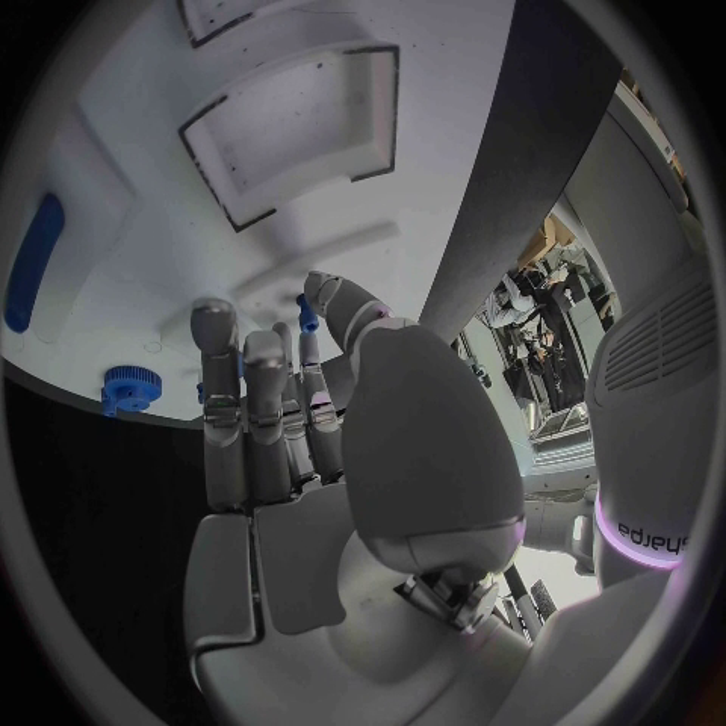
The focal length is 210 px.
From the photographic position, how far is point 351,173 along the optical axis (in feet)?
0.214

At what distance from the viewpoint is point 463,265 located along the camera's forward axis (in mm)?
190

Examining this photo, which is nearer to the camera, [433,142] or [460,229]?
[433,142]

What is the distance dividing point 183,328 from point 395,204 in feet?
0.510

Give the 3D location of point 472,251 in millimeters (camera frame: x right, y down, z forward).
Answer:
(115, -89, 174)

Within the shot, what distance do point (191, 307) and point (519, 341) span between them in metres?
3.131

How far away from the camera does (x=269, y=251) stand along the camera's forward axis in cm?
10.0

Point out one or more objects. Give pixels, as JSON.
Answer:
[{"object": "recessed pocket", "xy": [288, 130]}]

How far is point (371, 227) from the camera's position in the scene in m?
0.111

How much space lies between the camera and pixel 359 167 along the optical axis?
64 mm

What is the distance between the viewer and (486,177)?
10.1 centimetres

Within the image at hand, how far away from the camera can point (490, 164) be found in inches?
3.63

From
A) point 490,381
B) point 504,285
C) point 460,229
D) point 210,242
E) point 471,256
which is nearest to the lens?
point 210,242

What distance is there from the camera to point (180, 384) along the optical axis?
0.543 feet

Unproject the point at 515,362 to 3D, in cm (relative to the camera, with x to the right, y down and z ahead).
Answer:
(224.2, -0.2, 240.9)

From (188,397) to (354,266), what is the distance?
0.751 feet

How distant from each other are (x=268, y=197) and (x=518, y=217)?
0.706 feet

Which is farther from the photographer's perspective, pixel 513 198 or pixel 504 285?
pixel 504 285
